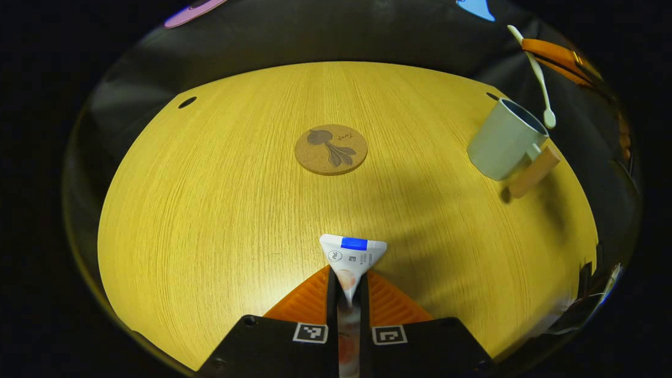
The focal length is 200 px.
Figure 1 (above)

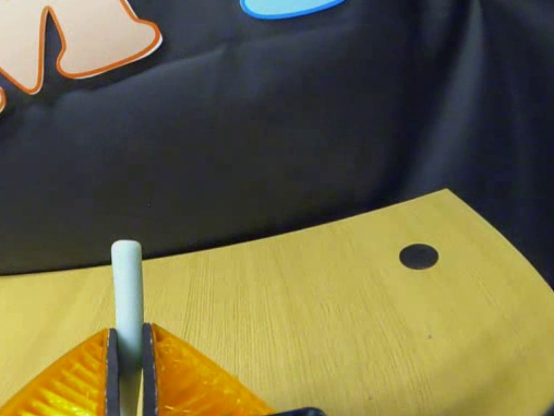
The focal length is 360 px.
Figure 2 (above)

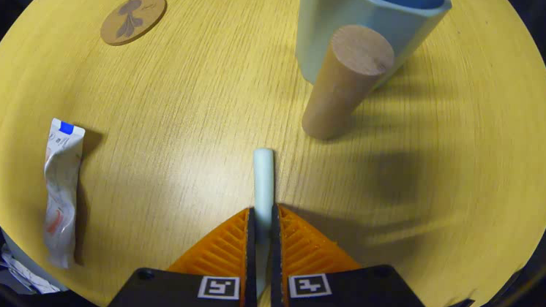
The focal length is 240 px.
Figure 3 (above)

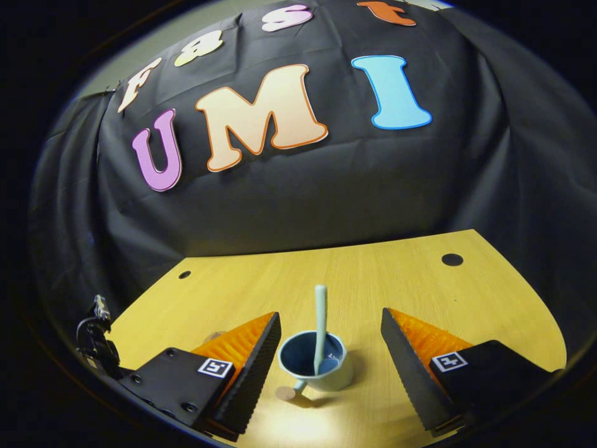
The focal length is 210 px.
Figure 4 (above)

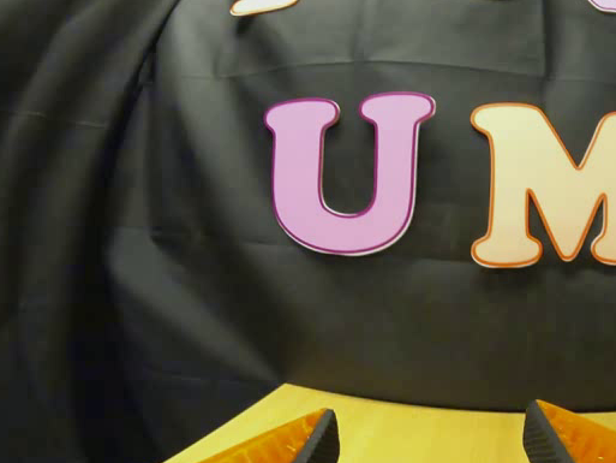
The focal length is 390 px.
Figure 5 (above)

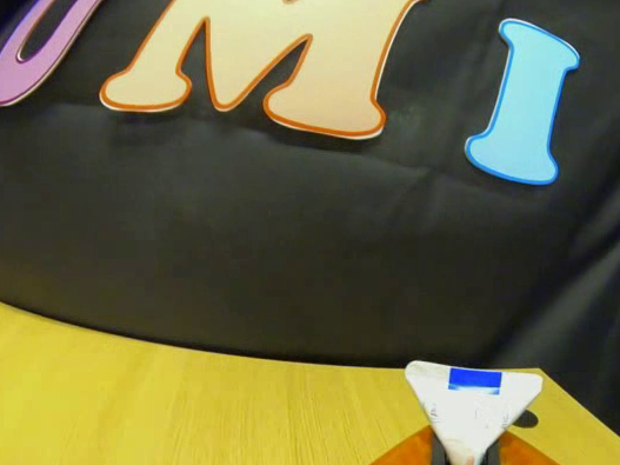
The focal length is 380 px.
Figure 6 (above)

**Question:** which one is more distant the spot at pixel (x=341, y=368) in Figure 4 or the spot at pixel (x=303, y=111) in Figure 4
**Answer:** spot at pixel (x=303, y=111) in Figure 4

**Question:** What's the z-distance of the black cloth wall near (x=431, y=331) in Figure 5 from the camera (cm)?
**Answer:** 59.7

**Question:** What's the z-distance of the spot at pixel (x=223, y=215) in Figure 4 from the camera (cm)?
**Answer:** 63.2

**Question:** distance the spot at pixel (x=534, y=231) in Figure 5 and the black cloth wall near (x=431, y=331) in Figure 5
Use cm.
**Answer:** 25.5

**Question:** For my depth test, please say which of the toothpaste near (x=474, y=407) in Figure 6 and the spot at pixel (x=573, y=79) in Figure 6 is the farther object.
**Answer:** spot at pixel (x=573, y=79) in Figure 6

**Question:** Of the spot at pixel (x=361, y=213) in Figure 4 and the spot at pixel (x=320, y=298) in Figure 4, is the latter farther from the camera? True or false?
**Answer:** false

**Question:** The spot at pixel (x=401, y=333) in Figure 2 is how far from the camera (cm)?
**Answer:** 35.2

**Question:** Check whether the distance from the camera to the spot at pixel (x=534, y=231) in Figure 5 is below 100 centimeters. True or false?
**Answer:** true

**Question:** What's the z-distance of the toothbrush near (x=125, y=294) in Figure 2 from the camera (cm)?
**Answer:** 12.9

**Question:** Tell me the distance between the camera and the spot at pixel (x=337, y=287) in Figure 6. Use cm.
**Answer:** 48.7

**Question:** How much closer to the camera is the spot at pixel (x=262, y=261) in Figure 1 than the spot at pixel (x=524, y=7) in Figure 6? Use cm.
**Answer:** 23.1

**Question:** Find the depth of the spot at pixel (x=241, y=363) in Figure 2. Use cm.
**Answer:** 34.8

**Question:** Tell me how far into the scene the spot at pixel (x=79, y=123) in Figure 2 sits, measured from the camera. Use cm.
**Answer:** 41.0

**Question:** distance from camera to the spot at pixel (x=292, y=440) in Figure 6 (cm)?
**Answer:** 34.7

